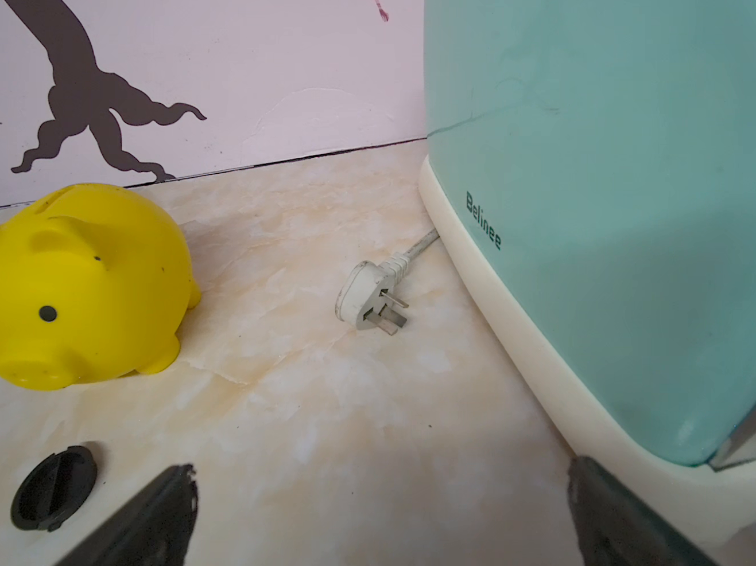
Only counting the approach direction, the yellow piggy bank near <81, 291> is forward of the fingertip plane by 10 cm.
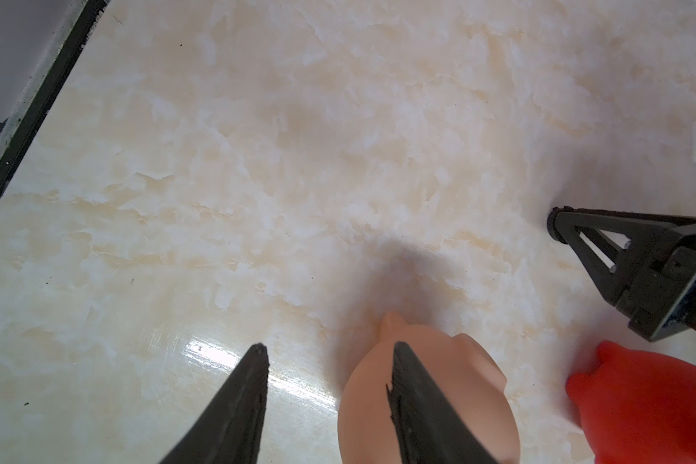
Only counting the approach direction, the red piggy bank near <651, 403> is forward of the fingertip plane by 7 cm.
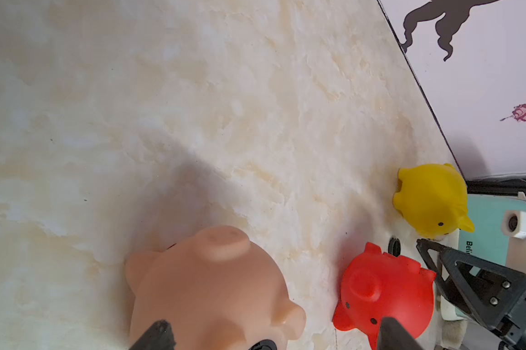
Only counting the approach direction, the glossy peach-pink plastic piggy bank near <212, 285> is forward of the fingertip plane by 6 cm.
